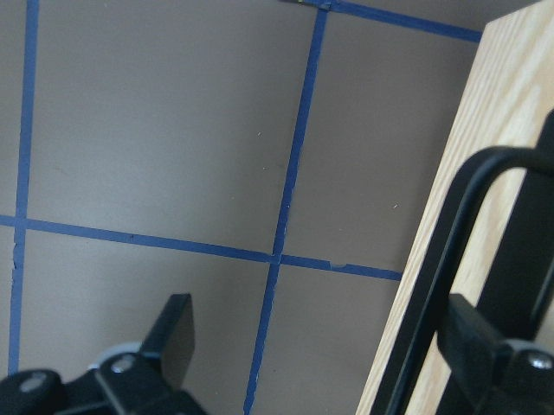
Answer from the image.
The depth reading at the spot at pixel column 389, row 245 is 0.400 m.
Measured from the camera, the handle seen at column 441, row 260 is 0.127 m away.
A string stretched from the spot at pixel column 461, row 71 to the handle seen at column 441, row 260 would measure 0.302 m.
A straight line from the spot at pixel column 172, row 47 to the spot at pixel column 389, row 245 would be 0.272 m long.
